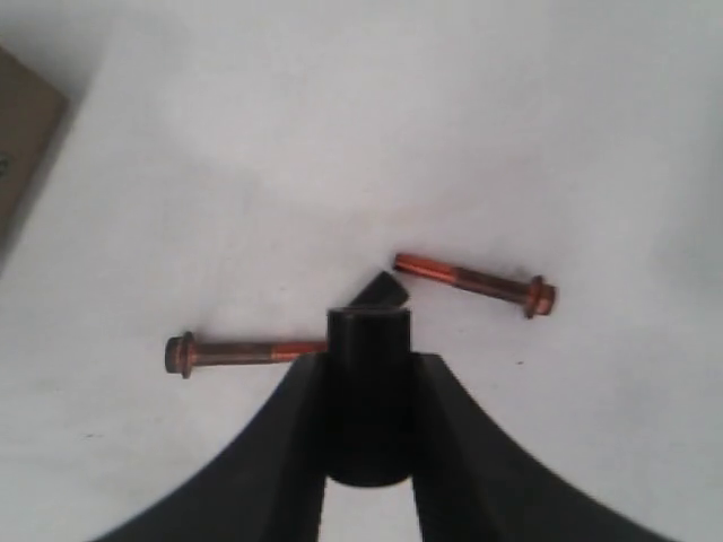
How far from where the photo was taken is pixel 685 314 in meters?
0.277

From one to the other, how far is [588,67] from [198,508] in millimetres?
278

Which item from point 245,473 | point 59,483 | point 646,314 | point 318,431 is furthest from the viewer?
point 646,314

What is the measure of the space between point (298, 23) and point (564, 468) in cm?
24.6

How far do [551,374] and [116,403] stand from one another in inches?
7.90

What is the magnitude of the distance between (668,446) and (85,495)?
0.885ft

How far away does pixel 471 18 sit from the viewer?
0.904 ft

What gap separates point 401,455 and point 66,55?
0.245m

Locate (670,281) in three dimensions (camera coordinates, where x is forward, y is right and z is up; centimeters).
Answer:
(27.8, 15.2, -1.7)

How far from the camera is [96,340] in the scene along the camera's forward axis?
25.0 cm

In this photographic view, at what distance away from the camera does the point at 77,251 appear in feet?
0.829

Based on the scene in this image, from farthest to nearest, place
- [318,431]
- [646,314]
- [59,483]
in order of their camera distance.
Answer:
[646,314], [59,483], [318,431]

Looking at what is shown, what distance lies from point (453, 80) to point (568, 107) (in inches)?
2.32

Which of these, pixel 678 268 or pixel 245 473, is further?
pixel 678 268

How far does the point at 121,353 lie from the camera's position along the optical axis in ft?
0.824

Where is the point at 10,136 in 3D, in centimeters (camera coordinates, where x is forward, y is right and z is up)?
(23.2, -14.5, 4.6)

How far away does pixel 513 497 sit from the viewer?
0.067 m

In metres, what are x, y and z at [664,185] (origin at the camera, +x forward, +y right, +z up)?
(0.280, 0.150, 0.031)

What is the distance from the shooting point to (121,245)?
0.835ft

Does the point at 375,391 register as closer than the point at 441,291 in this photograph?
Yes

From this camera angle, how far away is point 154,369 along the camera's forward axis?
252 mm

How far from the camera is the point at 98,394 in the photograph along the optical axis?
24.9 cm

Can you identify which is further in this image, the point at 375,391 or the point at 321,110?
the point at 321,110
